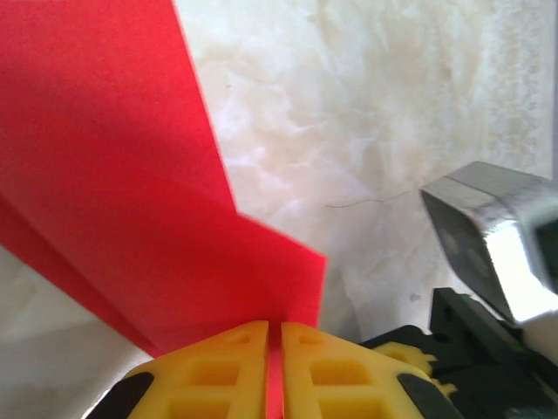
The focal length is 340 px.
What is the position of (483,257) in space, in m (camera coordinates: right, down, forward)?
(0.059, 0.012, 0.095)

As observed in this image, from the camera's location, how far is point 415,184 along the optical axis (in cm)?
20.5

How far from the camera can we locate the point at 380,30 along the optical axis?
0.175 m

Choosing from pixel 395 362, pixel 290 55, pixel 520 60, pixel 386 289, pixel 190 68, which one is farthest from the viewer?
pixel 520 60

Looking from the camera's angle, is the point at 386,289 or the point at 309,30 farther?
the point at 386,289

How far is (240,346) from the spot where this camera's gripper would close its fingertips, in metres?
0.021

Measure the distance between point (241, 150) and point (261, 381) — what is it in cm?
7.6

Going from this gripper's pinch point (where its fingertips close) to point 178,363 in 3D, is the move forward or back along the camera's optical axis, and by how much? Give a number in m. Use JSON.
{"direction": "back", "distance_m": 0.026}

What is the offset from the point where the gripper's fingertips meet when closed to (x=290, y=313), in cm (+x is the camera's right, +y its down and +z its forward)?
(0.4, -0.6, 0.3)

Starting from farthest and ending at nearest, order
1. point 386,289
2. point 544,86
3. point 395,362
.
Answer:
point 544,86 → point 386,289 → point 395,362

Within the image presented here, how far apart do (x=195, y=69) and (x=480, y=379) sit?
0.127m

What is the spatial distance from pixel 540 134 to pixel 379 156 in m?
0.395

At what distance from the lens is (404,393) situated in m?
0.058

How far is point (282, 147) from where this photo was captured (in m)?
0.131

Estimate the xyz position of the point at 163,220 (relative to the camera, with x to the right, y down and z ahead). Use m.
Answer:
(-0.028, 0.002, 0.086)

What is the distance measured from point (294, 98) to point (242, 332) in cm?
9.1

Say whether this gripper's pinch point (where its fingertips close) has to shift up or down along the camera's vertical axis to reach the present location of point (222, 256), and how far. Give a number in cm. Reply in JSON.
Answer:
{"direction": "up", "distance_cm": 2.3}

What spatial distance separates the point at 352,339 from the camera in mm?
167

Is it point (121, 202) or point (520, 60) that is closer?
point (121, 202)

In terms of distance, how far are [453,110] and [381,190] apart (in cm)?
11.4

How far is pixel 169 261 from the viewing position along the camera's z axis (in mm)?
88

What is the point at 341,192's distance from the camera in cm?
15.6

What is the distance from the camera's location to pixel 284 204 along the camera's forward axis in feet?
0.434

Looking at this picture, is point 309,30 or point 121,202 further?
point 309,30

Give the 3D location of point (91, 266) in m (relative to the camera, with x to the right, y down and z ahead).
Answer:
(-0.044, 0.013, 0.082)

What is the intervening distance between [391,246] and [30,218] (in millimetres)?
165

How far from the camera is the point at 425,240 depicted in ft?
0.712
